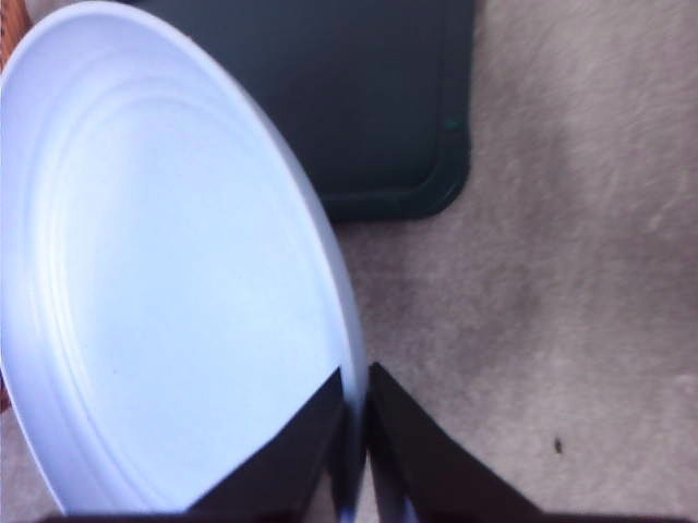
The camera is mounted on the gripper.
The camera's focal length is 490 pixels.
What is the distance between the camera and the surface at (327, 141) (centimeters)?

24.3

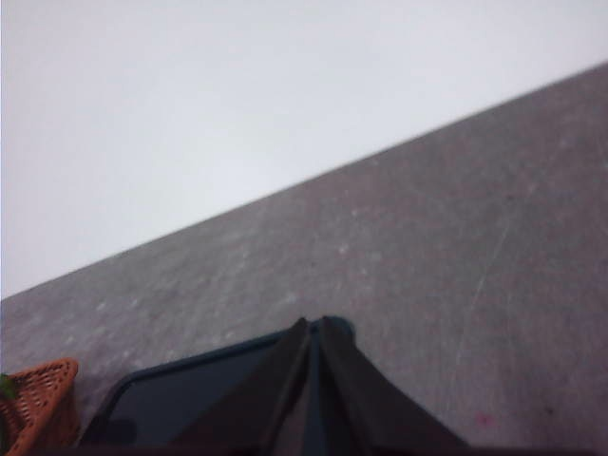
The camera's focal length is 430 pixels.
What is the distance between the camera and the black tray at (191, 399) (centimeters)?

38.1

